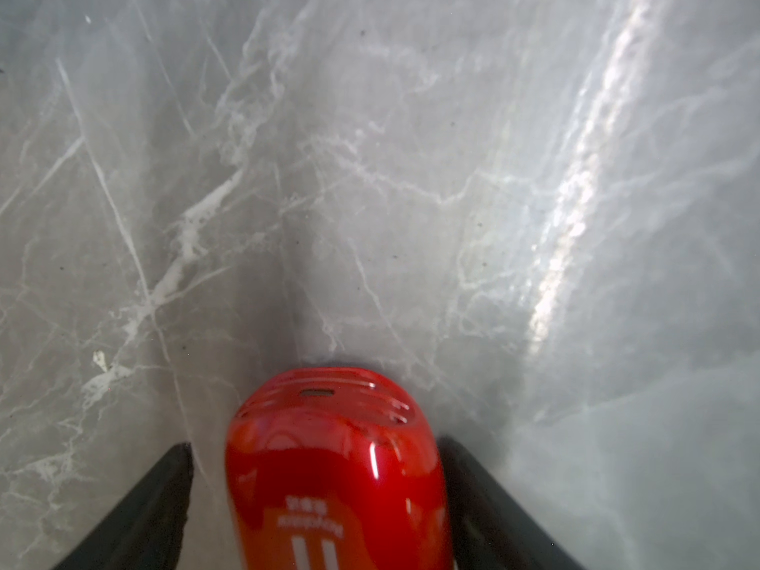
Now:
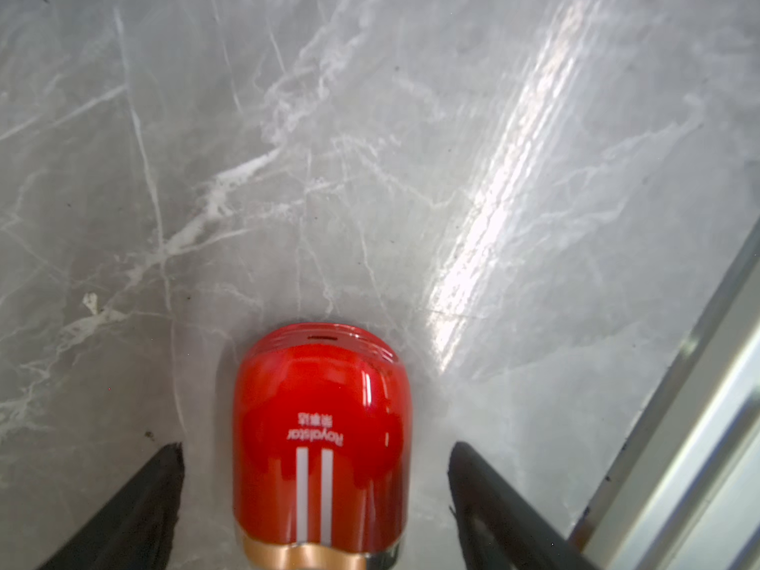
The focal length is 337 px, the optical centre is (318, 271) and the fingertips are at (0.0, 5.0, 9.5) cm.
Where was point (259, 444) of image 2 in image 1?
[251, 528]
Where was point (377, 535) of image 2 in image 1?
out of view
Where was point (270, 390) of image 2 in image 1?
[254, 467]
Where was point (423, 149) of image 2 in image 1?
[415, 130]
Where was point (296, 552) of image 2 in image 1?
out of view
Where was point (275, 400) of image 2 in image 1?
[259, 480]
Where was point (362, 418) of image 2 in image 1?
[365, 503]
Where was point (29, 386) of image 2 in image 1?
[69, 441]
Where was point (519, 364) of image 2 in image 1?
[604, 398]
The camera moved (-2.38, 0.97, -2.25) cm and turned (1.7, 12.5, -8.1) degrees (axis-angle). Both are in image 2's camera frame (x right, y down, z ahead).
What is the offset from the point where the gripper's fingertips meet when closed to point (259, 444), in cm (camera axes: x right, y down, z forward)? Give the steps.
In image 1: (251, 528)
Lens distortion: small
With the camera's turn undone = (251, 528) rotated by (-1.7, -12.5, 8.1) degrees = (125, 548)
Disparity in x = 125 - 259 = -134 px
Pixels from centre = 125 - 318 = -193 px
Depth = (focal length * move right - pixels from centre * move ahead) / disparity = (337 * (-2.38) - (-193) * (-2.25)) / (-134) = (-802.06 - 434.25) / (-134) = -1236.31 / (-134) = 9.2 cm
Right of the camera ≈ -1.6 cm
Down from the camera ≈ 4.4 cm
Offset = (right, down, depth) - fingertips = (-1.6, 4.4, 9.2) - (0.0, 5.0, 9.5) = (-1.6, -0.6, -0.3) cm
Between the fingers? yes
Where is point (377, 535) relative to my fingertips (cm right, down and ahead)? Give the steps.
In image 1: out of view, so can't triangulate
Estimated depth ≈ 9.4 cm
Right of the camera ≈ 1.7 cm
Down from the camera ≈ 6.9 cm
Offset = (right, down, depth) - fingertips = (1.7, 6.9, 9.4) - (0.0, 5.0, 9.5) = (1.7, 1.9, -0.1) cm
Between the fingers? maybe
